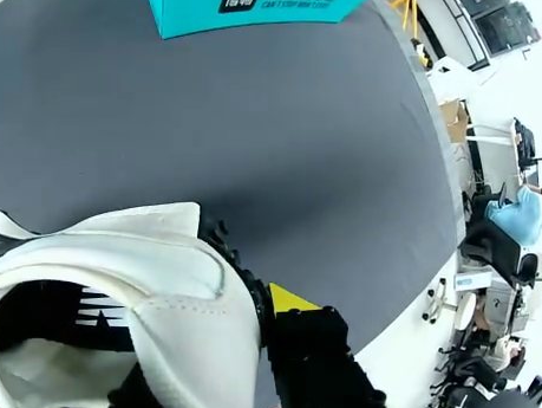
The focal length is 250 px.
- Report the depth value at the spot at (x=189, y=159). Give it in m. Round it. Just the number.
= 0.31
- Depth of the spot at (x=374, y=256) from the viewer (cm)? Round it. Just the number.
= 44
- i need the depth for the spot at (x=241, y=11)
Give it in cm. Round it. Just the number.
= 29
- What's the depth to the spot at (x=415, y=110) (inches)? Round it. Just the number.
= 20
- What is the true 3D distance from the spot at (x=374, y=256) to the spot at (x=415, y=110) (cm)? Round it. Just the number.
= 36
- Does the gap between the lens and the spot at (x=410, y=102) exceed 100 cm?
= No
